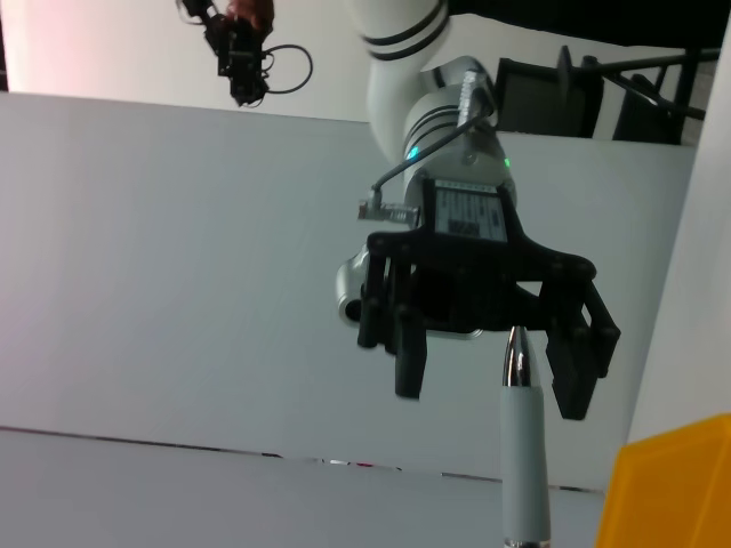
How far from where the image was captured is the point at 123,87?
2.432m

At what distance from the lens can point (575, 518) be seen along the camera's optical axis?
30.20 inches

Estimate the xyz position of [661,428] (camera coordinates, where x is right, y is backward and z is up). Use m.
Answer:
(0.299, -0.692, -0.150)

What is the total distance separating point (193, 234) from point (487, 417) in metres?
0.395

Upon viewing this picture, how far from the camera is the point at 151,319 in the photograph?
81.6 centimetres

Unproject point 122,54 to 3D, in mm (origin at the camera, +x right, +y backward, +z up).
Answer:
(-806, -2410, 765)

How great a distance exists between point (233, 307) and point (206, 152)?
0.584ft

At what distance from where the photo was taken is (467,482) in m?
0.820

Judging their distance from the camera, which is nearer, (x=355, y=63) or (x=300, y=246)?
(x=300, y=246)

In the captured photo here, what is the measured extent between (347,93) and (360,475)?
1.889 metres

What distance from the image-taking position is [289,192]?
769 mm

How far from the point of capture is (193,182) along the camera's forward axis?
0.778 meters

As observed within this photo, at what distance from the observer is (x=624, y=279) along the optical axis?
755 millimetres

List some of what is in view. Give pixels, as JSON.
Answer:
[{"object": "pen", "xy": [525, 457]}]

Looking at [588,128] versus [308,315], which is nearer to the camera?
[308,315]

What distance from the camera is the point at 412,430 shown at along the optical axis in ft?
2.676

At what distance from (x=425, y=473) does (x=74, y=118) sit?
569 mm

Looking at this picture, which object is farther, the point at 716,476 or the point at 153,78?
the point at 153,78
